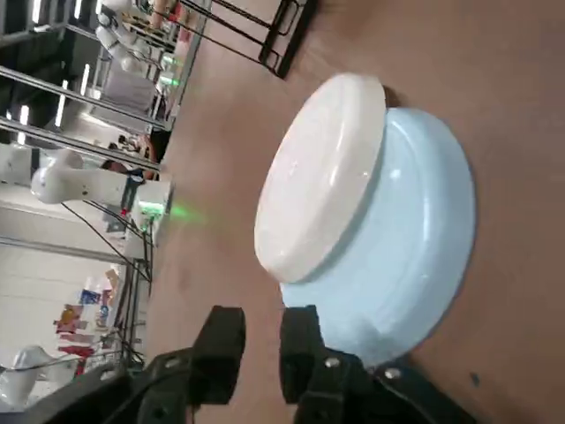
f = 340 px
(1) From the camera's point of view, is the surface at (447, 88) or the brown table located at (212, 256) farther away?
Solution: The brown table located at (212, 256)
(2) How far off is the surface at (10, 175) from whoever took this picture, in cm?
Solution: 100.5 cm
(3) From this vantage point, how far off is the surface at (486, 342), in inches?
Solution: 5.9 in
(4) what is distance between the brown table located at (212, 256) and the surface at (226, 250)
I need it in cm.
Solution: 7.2 cm
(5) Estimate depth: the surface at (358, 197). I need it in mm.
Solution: 208 mm
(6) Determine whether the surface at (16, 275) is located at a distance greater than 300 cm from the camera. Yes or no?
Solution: Yes
